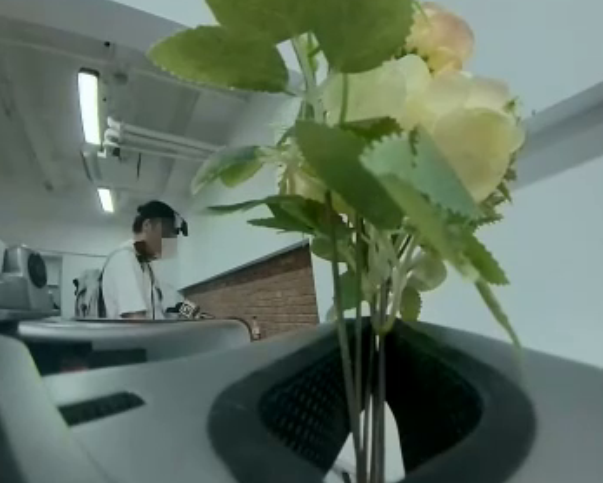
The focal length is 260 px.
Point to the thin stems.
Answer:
(365, 430)

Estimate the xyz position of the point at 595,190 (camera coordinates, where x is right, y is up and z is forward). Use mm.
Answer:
(333, 45, 178)

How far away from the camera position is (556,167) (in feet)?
0.689

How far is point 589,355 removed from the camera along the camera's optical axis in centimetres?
19.8

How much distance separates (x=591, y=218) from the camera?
0.612 feet

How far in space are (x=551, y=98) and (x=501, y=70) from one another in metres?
0.082

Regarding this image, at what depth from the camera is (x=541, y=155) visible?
222 millimetres

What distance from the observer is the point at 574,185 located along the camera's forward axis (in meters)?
0.197

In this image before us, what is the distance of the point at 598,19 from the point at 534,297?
392 millimetres

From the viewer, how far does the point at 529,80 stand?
212 mm

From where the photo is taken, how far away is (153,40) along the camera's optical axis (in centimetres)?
47.1

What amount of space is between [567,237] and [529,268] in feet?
0.210

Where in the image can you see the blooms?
[431, 127]

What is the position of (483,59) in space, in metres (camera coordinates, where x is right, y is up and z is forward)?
(0.245, 0.254, 0.251)

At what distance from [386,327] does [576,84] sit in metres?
0.372

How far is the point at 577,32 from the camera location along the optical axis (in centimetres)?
14.2
